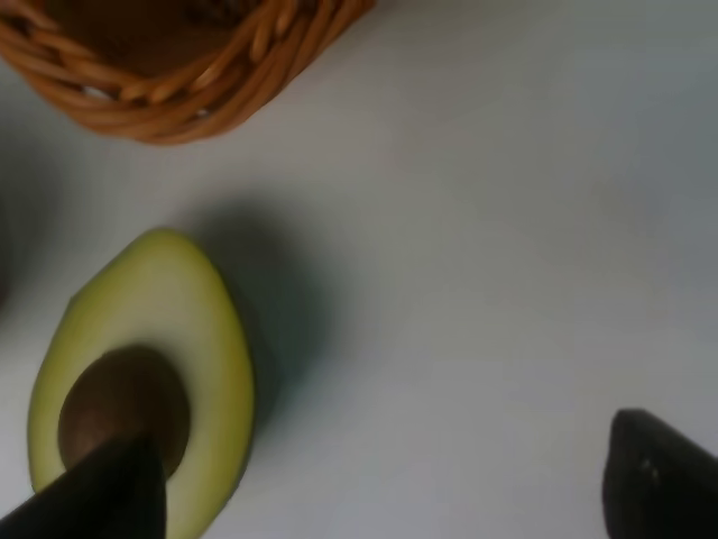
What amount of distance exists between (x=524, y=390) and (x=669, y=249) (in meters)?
0.063

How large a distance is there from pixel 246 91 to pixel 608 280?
132 millimetres

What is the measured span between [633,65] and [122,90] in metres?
0.153

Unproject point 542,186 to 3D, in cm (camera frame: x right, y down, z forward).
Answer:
(5.8, -2.5, 21.7)

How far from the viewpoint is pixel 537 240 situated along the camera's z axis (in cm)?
21.8

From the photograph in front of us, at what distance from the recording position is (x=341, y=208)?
0.717 feet

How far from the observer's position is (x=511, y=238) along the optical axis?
21.8cm

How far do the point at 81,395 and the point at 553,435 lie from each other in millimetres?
143

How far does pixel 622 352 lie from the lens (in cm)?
21.9

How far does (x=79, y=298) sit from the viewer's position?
19.7 centimetres

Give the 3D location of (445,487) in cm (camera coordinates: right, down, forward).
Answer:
(2.8, 7.2, 22.2)

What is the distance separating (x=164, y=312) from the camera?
0.187 metres

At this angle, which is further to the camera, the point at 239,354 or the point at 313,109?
the point at 313,109

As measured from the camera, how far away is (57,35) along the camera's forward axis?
14.8cm

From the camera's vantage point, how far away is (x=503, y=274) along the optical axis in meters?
0.219

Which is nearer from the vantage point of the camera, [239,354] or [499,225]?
[239,354]

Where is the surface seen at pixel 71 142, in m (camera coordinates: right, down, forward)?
(-0.092, -0.040, 0.219)

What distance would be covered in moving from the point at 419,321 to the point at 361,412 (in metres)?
0.035

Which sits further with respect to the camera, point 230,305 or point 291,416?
point 291,416

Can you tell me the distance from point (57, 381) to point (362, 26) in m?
0.139

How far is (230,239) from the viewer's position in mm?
220
